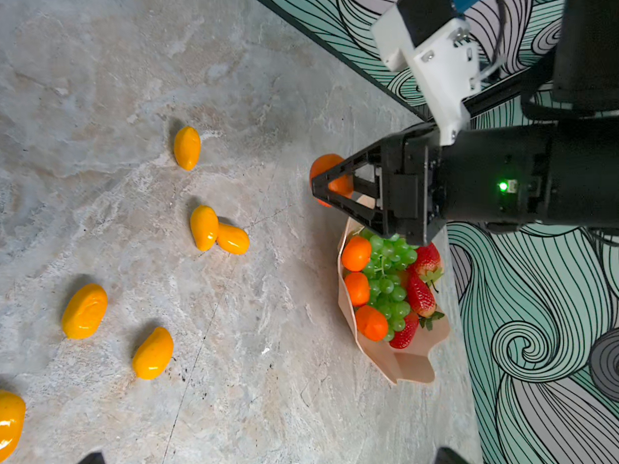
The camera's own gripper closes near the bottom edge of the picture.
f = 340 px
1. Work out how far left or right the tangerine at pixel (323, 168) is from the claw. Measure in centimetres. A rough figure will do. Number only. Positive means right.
4
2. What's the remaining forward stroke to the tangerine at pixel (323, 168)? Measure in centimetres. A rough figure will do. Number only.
23
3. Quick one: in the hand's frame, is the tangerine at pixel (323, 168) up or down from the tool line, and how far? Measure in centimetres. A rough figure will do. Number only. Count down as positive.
-3
